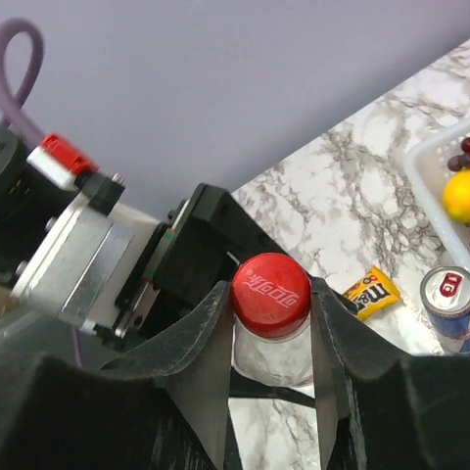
Which of the red cap near (269, 284) or the yellow candy packet near (374, 293) does not have the other one to its right, from the camera's view? -> The yellow candy packet.
If the yellow candy packet near (374, 293) should be pushed toward the red cap near (269, 284), do the fingers go on its right or left side in the camera image? -> Right.
Using a heat-style depth colormap where near is light and far is dark, would the red cap near (269, 284) or the yellow candy packet near (374, 293) be the lighter patch? Answer the red cap near (269, 284) or the yellow candy packet near (374, 293). -> The red cap.
Adding atmospheric haze in post, where far objects fade toward gray, which of the red cap near (269, 284) or the yellow candy packet near (374, 293) would fade more toward gray? -> The yellow candy packet.
